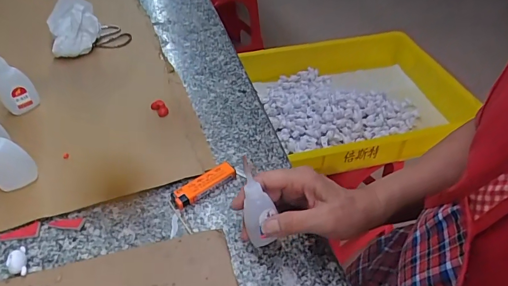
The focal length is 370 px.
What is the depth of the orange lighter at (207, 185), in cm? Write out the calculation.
Edges: (172, 203), (233, 167)
Actual size ≈ 8.4 cm
Apparent size = √((233 − 172)² + (203 − 167)²) = 71 px
Distance = focal length × actual size / apparent size = 370 × 8.4 / 71 = 43.8 cm
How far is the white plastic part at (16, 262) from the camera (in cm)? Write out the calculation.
Edges: (22, 246), (22, 276)
Actual size ≈ 3.0 cm
Apparent size = 276 − 246 = 30 px
Distance = focal length × actual size / apparent size = 370 × 3.0 / 30 = 37.0 cm
